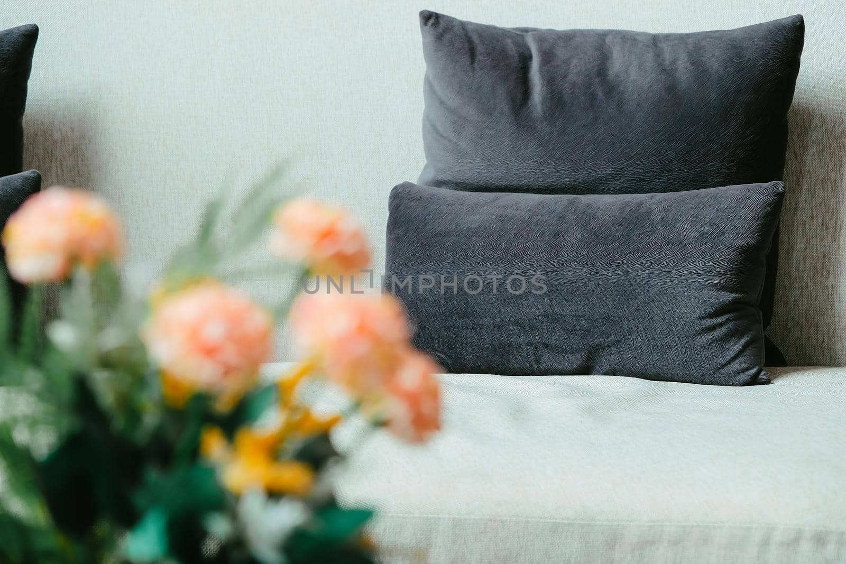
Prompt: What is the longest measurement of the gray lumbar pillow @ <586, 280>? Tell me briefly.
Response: Best guess, 18.7 inches.

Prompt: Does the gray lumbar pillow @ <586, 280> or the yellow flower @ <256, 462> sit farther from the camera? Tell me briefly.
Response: The more distant is the gray lumbar pillow.

